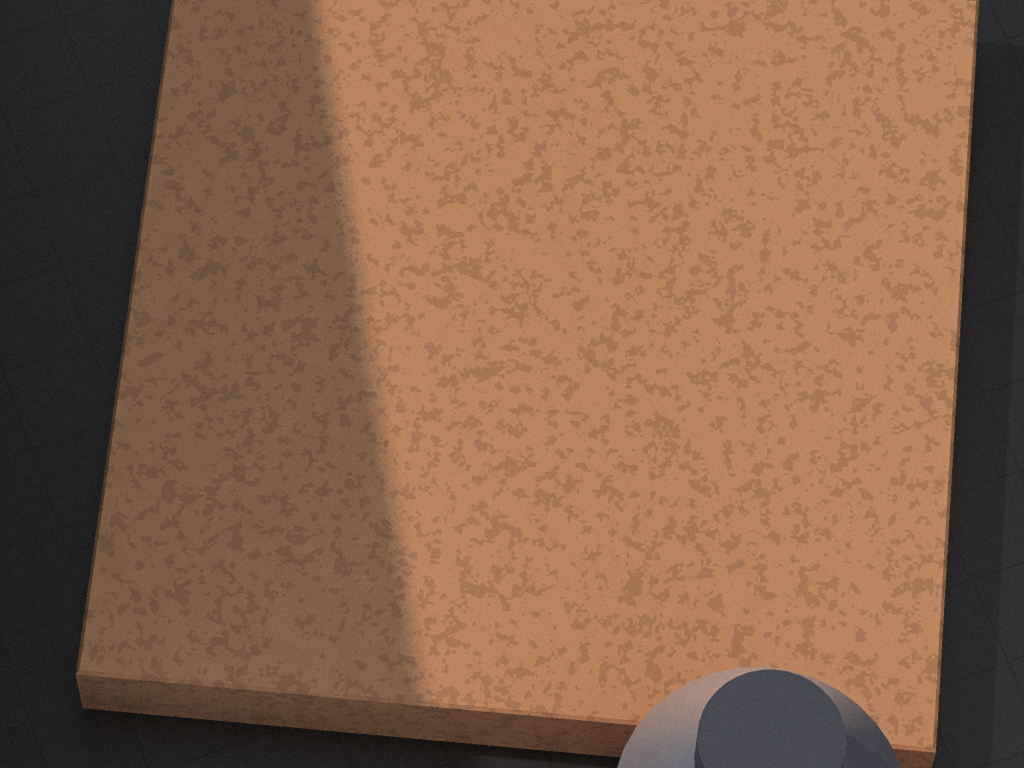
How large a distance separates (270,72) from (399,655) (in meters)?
0.154

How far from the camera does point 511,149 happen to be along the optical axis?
1.095m

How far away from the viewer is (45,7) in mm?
1136

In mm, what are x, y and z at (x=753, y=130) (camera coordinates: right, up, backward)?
(58, 61, -1098)

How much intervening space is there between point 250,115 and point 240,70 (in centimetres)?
1.3

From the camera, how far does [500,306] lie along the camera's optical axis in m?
1.077

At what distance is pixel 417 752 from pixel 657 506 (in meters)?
0.079

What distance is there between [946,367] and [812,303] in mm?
35

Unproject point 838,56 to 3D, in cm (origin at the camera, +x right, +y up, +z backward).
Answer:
(7.9, 7.9, -110.6)

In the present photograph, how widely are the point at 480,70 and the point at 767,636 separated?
160mm

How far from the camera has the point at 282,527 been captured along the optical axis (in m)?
1.053

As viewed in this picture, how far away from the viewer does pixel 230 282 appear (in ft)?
3.540

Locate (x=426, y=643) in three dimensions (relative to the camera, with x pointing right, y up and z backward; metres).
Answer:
(-0.019, -0.059, -1.041)

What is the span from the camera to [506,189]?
42.92 inches

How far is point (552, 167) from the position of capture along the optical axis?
1.093 metres

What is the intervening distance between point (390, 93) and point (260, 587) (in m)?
0.131

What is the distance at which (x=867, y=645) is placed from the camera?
1.042m

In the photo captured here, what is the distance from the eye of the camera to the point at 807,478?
41.71 inches
